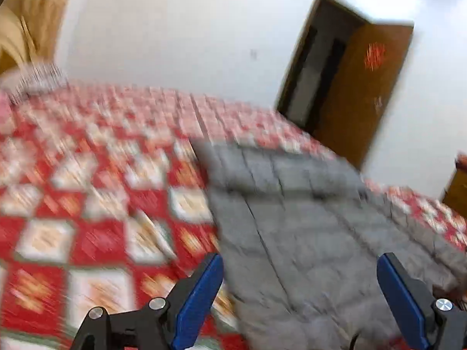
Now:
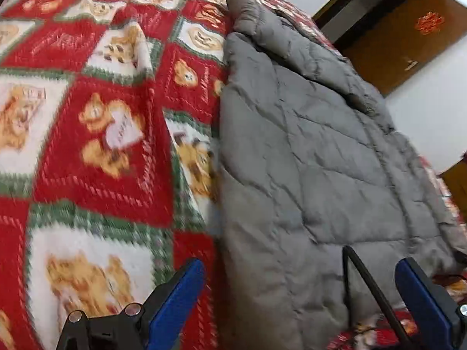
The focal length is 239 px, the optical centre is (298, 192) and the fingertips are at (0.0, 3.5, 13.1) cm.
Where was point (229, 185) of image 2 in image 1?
[238, 305]
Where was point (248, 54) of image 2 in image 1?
[225, 207]
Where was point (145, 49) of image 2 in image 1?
[160, 236]
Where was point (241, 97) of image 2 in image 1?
[230, 249]
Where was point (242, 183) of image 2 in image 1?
[245, 301]
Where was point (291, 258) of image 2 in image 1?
[283, 333]
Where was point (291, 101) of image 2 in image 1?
[266, 226]
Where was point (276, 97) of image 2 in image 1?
[254, 230]
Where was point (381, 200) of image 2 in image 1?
[357, 269]
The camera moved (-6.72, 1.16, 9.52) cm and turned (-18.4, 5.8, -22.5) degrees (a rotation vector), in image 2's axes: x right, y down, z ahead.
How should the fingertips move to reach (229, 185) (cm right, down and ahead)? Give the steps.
In image 1: (238, 305)
Lens distortion: too large to triangulate
Depth ≈ 12.5 cm
Right of the camera ≈ -3.8 cm
Down from the camera ≈ -0.4 cm
Offset = (right, down, depth) - fingertips = (-3.8, -0.4, 12.5) - (0.0, 3.5, 13.1) = (-3.8, -3.9, -0.6) cm
Between the fingers? no
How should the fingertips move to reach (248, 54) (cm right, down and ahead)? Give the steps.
In image 1: (225, 207)
Lens distortion: too large to triangulate
Depth ≈ 21.4 cm
Right of the camera ≈ -5.2 cm
Down from the camera ≈ -14.3 cm
Offset = (right, down, depth) - fingertips = (-5.2, -14.3, 21.4) - (0.0, 3.5, 13.1) = (-5.2, -17.8, 8.3) cm
Between the fingers? no
